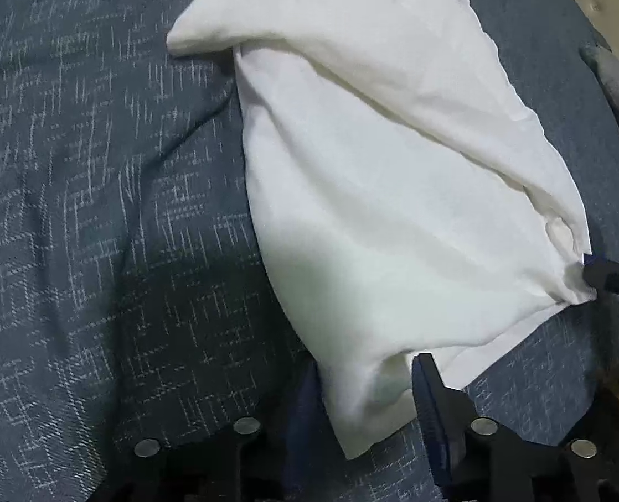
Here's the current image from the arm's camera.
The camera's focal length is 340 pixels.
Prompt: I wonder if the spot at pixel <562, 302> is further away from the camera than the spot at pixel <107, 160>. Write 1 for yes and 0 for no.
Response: 1

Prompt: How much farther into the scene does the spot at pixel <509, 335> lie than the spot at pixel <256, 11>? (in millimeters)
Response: Looks like 40 mm.

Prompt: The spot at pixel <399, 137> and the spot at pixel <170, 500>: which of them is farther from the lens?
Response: Looks like the spot at pixel <399, 137>.

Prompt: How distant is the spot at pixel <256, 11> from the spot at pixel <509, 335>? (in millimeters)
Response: I'd say 222 mm.

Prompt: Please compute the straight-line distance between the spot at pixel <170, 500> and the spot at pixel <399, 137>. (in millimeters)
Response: 167 mm or so.

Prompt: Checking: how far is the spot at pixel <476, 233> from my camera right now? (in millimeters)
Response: That's 160 mm.

